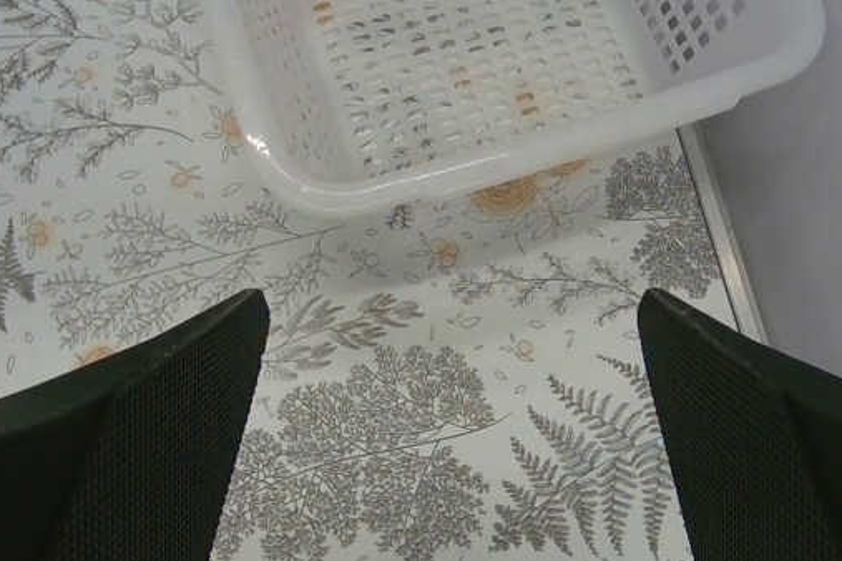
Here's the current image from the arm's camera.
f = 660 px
Input: How much more must the gripper move forward for its fingers to be level with the floral-printed table covering at <454, 448>? No need to be exact. Tell me briefly.
Output: 4 cm or so.
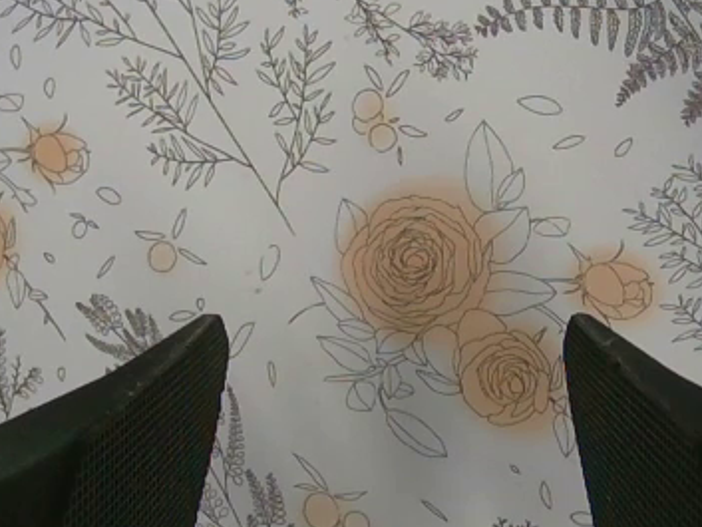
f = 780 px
Input: How much more must the gripper move forward for its fingers to be level with the floral-printed table covering at <396, 58>? No need to be exact. Tell me briefly.
Output: 10 cm or so.
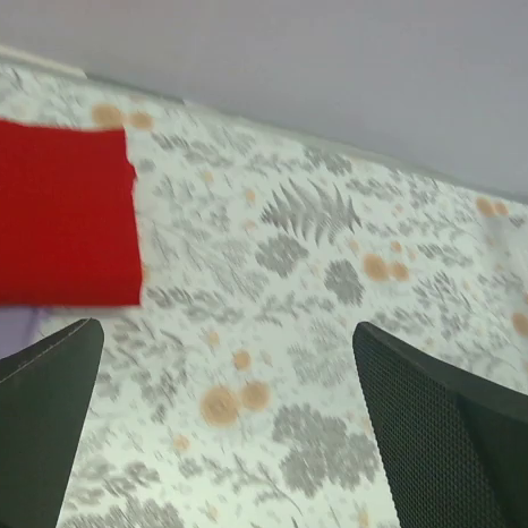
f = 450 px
Input: How much more must the gripper move forward for its fingers to be level with the floral-printed table covering at <228, 435>? No need to be exact. Tell me briefly.
Output: 7 cm or so.
